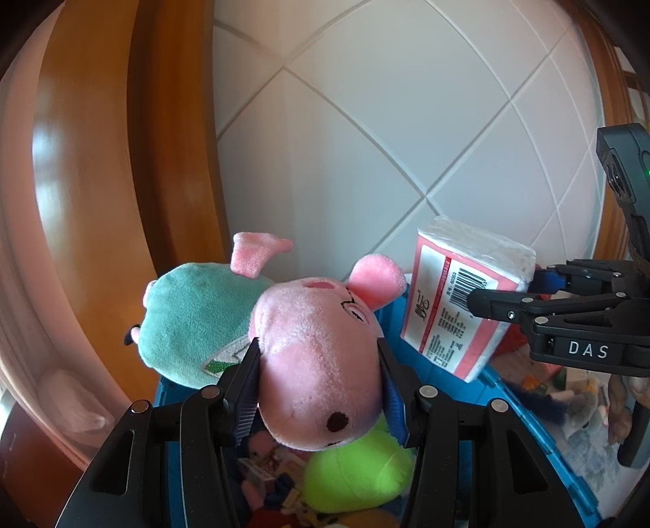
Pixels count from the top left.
1. I'm trying to figure out if the spot at pixel (406, 383) or the spot at pixel (242, 94) is closer to the camera. Which?
the spot at pixel (406, 383)
2. Please give distance of the spot at pixel (350, 428) from the spot at pixel (406, 383). (in inches) A rough figure will do.
Roughly 1in.
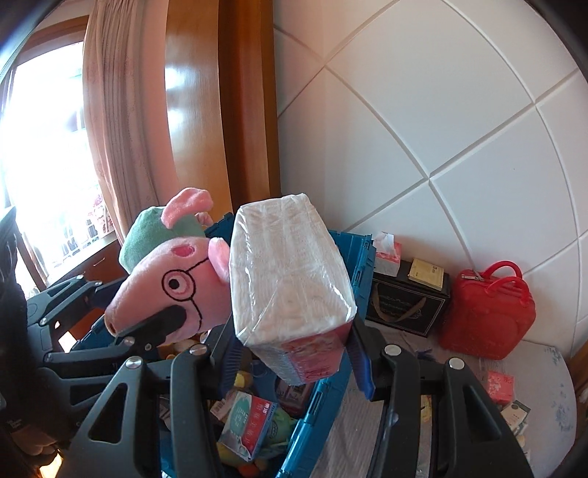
3. I'm trying to figure out if the spot at pixel (348, 124) or the spot at pixel (205, 322) is closer to the camera. Which?
the spot at pixel (205, 322)
4. Please give distance of the spot at pixel (347, 298) from the spot at pixel (144, 151). (in inches) A rough figure will do.
Roughly 59in.
